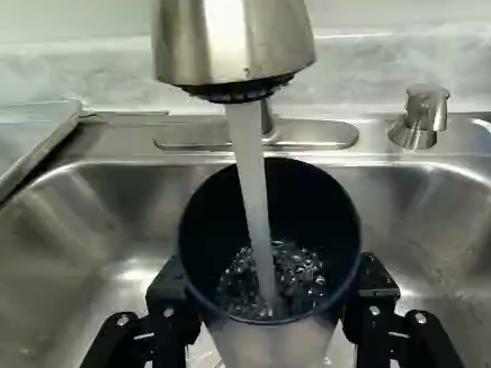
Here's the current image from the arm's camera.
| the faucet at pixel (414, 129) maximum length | 2.8 inches |
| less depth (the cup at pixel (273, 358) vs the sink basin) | the cup |
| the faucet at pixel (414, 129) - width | 1.8 inches |
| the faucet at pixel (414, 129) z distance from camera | 12.0 inches |
